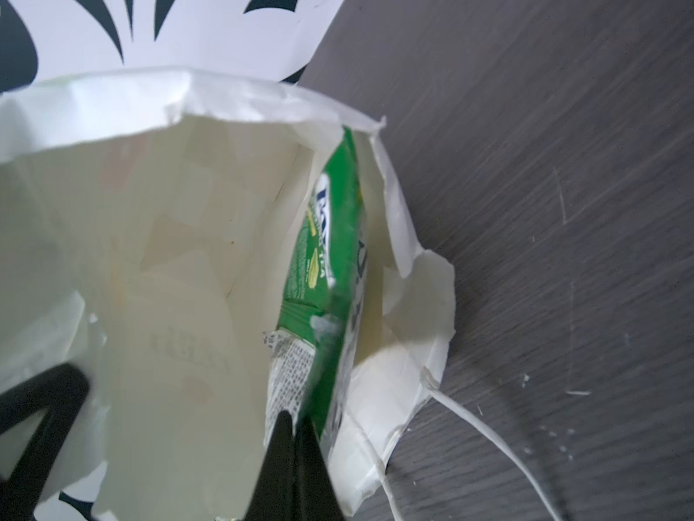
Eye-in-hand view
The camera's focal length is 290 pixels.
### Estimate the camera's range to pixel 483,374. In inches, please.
6.2 in

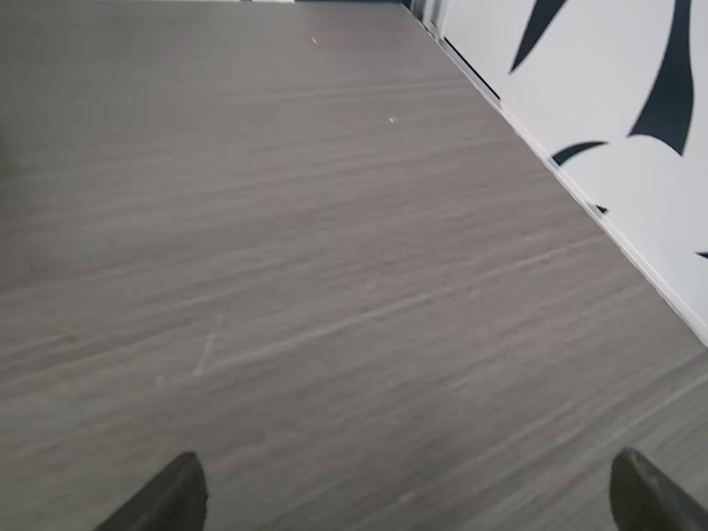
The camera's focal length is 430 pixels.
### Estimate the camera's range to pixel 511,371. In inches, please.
7.7 in

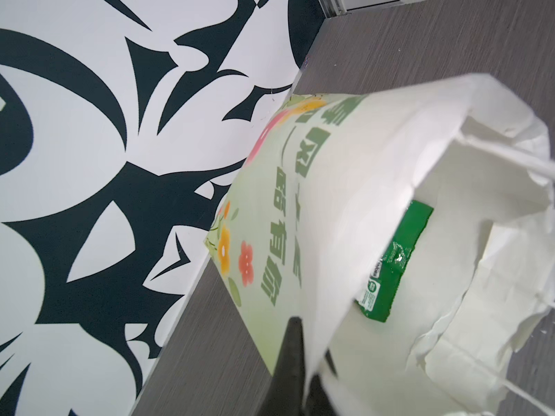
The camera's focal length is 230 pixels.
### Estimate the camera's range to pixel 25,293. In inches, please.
13.2 in

